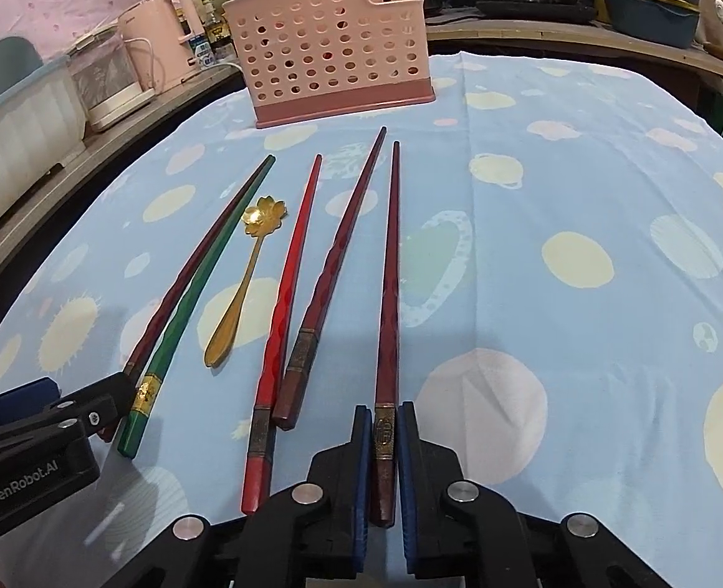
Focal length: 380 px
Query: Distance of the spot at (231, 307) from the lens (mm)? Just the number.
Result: 178
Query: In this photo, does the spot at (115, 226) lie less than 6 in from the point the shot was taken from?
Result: Nope
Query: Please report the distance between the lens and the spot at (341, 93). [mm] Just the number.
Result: 338
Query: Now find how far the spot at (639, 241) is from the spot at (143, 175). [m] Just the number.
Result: 0.446
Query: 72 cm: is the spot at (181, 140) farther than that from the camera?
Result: Nope
